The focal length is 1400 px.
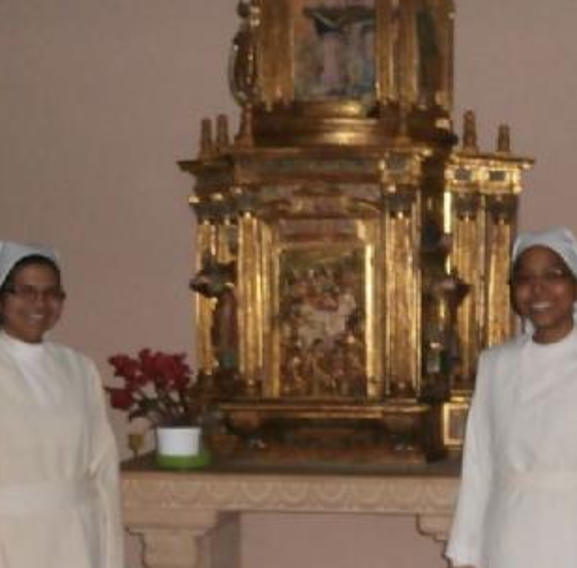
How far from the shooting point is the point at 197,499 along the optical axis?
4146 millimetres

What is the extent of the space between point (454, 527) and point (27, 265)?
1333 millimetres

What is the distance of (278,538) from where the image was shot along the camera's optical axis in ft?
16.2

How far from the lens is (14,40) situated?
200 inches

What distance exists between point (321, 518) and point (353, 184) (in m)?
1.29

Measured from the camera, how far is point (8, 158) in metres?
5.08

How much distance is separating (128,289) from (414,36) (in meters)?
1.39

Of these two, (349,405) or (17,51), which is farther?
(17,51)

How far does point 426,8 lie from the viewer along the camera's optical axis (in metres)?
4.47

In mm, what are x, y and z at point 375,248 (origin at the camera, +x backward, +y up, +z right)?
(-4305, 109, 268)

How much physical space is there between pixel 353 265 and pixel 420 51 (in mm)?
711

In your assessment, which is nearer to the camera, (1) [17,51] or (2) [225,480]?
(2) [225,480]

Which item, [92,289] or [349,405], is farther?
[92,289]

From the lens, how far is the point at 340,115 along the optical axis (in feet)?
14.3

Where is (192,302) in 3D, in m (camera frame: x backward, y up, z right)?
(-4.95, -0.07, -0.34)

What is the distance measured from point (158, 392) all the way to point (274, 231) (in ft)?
2.02

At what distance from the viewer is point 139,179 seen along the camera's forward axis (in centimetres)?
500

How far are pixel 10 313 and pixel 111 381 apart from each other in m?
1.23

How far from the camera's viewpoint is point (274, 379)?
438cm

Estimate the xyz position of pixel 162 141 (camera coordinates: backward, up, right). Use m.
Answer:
(-4.99, 0.50, -0.44)

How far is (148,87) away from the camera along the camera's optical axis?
16.4 feet
